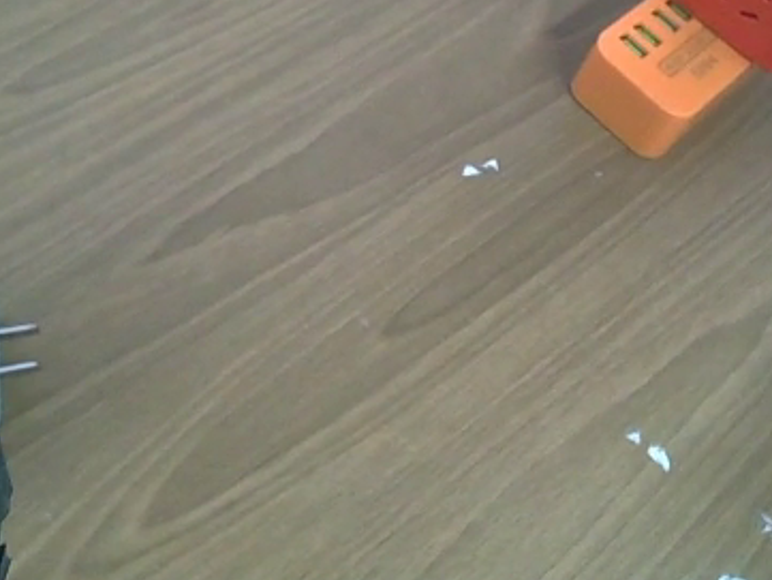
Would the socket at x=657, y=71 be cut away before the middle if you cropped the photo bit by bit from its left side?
no
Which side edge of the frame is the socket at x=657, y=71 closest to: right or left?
right
